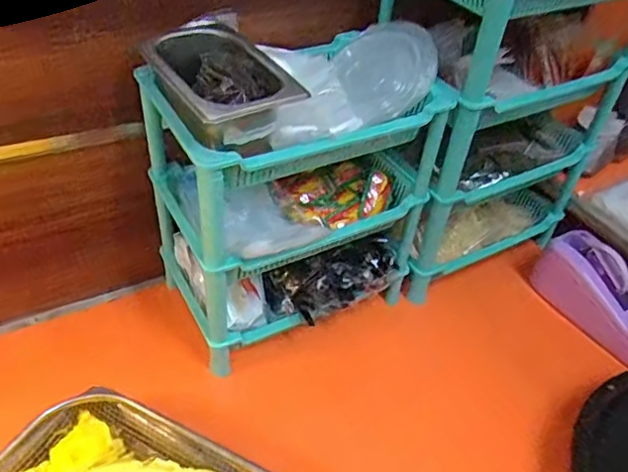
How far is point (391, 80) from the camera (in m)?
0.64
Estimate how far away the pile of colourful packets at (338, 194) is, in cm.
73.3
